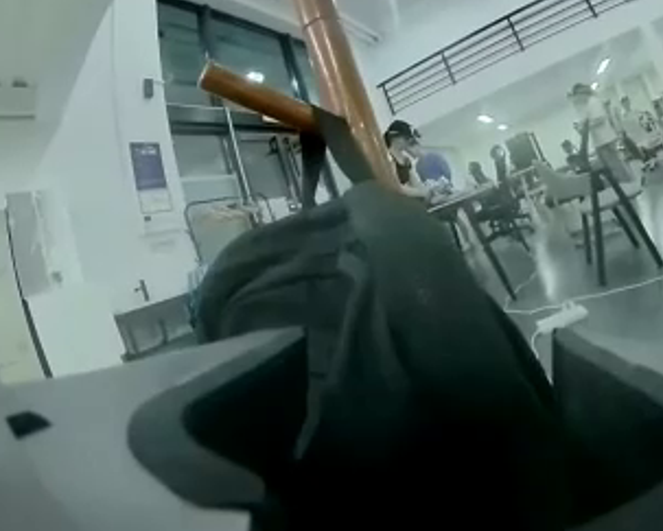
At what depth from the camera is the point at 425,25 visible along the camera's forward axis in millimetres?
4717

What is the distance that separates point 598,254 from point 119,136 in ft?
12.690

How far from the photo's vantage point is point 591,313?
128.6cm

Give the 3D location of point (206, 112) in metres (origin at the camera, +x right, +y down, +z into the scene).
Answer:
(-1.603, -1.765, 3.773)

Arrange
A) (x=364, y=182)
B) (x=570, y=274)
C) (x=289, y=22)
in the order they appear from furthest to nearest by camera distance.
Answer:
(x=289, y=22), (x=570, y=274), (x=364, y=182)

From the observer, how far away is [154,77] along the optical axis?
304.3 centimetres

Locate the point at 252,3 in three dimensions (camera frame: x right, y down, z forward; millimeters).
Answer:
(-1374, -3649, 3891)

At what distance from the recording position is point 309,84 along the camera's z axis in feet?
16.860

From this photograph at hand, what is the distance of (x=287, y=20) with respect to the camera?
4319 mm

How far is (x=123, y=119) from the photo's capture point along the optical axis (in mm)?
2856

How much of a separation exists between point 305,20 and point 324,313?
210 mm

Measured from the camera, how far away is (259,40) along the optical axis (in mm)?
4496

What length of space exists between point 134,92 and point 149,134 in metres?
0.461

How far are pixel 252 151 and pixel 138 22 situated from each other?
6.804ft

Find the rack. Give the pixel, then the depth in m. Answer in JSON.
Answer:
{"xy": [327, 60], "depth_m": 0.209}

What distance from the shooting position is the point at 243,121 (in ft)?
13.648

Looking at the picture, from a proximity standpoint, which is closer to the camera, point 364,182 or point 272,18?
point 364,182

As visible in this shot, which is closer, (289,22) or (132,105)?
(132,105)
